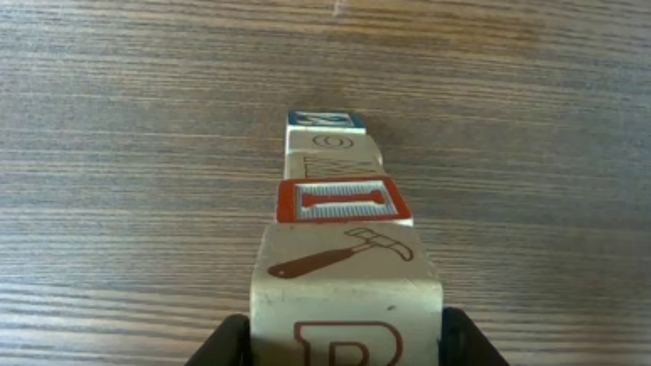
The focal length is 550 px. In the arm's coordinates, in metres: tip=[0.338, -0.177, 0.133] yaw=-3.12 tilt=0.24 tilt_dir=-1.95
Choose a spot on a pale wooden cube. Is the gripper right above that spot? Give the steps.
Pale wooden cube: pixel (346, 287)
Where the gripper would land: (339, 341)
Offset right in the picture ~ 0.000 m
Offset up in the picture ~ 0.014 m
Picture right, in the arm's axes = (cos(yaw), sin(yaw)) = (cos(-3.12), sin(-3.12)) = (-1.000, -0.022)
Picture up, in the arm's axes = (-sin(yaw), cos(yaw)) = (0.022, -1.000)
Move = offset right * picture right + offset up * picture up = 0.000 * (-1.000, -0.022) + 0.014 * (0.022, -1.000) = (0.000, -0.014) m
Goal = tip + move = (0.338, -0.177) + (0.000, -0.014) = (0.338, -0.191) m
Length of the move = sqrt(0.000**2 + (-0.014)**2) = 0.014 m
Lined up (within 0.02 m)? 0.014 < 0.02, so yes
